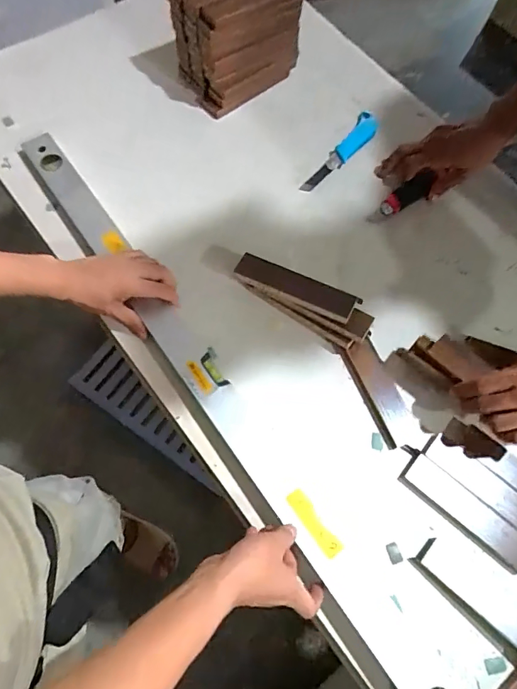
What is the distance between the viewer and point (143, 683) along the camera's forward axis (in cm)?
31.5

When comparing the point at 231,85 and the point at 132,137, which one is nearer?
the point at 231,85

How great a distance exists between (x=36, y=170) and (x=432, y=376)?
695 mm

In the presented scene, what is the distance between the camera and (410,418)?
0.618 m

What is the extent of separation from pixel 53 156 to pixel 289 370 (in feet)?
1.701

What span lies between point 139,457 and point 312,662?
73.1 centimetres

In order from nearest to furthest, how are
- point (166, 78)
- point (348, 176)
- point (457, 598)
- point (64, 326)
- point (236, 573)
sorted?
point (236, 573)
point (457, 598)
point (348, 176)
point (166, 78)
point (64, 326)

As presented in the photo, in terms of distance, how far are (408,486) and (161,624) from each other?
0.347 meters

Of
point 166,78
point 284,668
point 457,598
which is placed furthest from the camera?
point 284,668

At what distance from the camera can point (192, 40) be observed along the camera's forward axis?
2.604ft

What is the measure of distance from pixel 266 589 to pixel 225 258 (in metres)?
0.447

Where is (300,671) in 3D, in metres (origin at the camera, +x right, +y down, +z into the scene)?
(0.110, 0.843, 1.184)

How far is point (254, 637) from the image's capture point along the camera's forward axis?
4.002 ft

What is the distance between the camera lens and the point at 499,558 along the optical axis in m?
0.551

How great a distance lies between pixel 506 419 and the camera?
521 mm

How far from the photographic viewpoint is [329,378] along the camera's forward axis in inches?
24.86

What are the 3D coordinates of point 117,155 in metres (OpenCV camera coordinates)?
(-0.296, -0.397, 0.963)

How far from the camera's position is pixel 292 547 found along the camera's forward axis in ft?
1.725

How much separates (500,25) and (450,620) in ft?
6.239

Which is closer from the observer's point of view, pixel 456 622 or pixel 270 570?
pixel 270 570

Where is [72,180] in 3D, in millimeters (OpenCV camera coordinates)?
(-302, -266, 742)

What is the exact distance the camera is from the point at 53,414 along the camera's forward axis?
154.3 centimetres

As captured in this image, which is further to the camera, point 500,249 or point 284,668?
point 284,668
